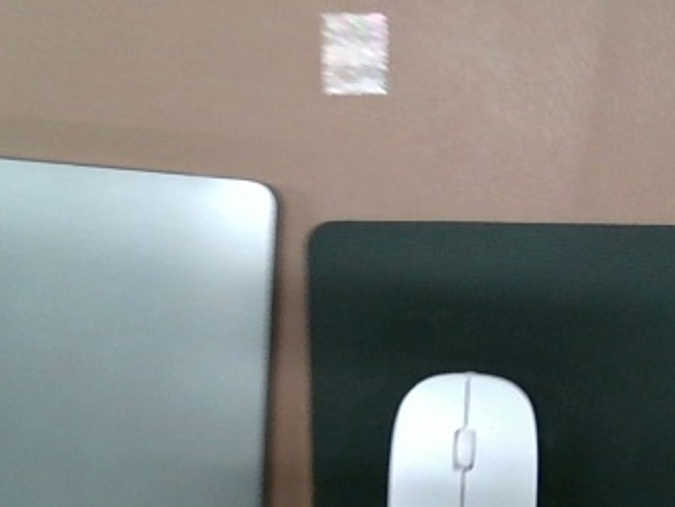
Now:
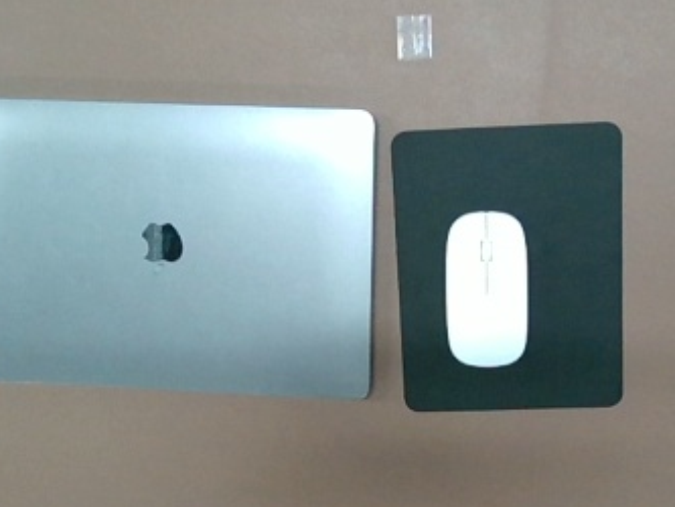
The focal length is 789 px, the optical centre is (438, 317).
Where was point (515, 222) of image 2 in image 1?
[520, 396]
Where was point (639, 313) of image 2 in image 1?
out of view
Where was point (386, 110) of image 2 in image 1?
[299, 181]
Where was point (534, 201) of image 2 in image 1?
[556, 359]
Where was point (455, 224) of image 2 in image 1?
[412, 393]
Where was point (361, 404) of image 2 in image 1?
out of view
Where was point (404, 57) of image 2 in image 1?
[336, 89]
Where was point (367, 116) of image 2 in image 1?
[264, 194]
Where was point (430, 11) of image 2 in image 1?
[386, 7]
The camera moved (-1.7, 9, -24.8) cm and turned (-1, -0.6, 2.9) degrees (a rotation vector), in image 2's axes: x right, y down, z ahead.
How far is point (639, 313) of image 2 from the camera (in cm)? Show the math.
Same point in image 1: out of view, so can't triangulate
Depth by eye ≈ 57.4 cm
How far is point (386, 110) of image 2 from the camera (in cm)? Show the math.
Same point in image 1: (299, 181)
Lens distortion: small
With the camera's turn undone = (299, 181) rotated by (1, 0.6, -2.9) degrees = (300, 174)
Shift in x = 300 - 386 = -86 px
Pixels from centre = 300 - 438 = -138 px
Depth = (focal length · move right - pixels from centre · move ahead) / shift = (789 · (-1.7) - (-138) · (-24.8)) / (-86) = (-1341.3 - 3422.4) / (-86) = -4763.7 / (-86) = 55.4 cm
